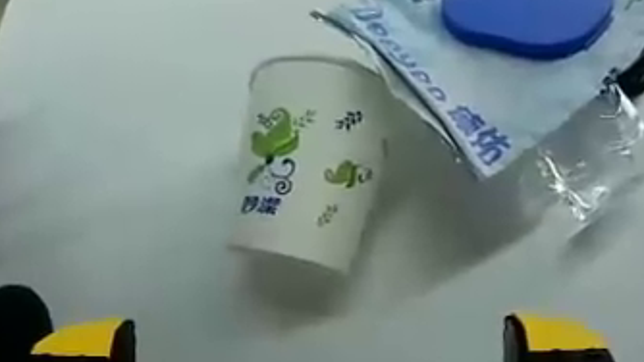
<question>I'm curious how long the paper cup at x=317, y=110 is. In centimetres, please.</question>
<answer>7.9</answer>
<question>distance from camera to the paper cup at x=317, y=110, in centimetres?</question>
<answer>15.6</answer>
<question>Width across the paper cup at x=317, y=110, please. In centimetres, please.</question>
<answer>5.6</answer>
